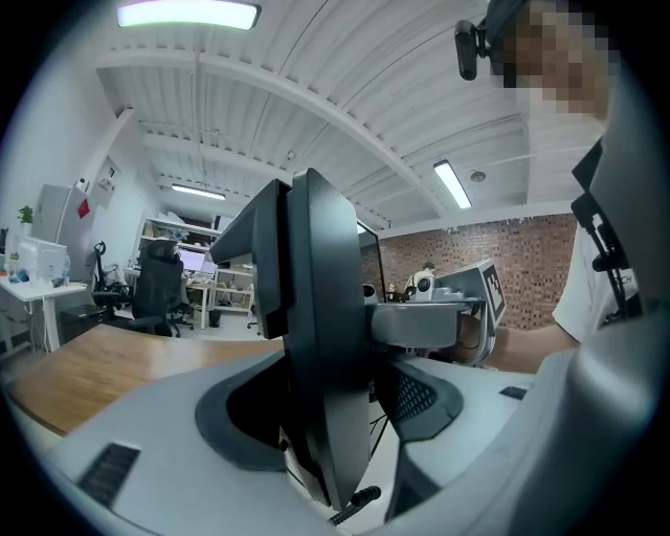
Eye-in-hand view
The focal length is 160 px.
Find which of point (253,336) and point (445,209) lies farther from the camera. point (445,209)
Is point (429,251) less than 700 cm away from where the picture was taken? yes
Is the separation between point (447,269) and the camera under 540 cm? yes
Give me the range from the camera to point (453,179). around 155 cm
